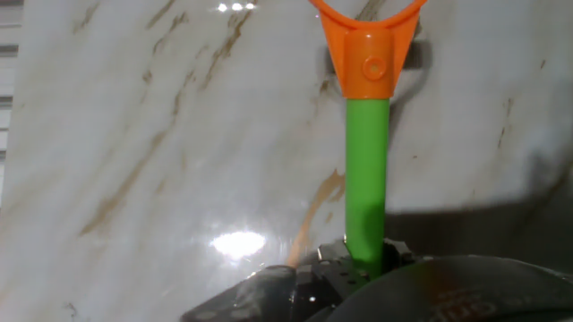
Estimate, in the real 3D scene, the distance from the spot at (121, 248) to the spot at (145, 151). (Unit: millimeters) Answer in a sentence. A string stretched from the spot at (121, 248) to the spot at (145, 151) would measure 74 mm.
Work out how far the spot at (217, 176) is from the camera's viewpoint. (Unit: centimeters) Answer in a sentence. Looking through the camera, the spot at (217, 176) is about 30.8 cm away.
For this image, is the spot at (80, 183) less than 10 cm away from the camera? no
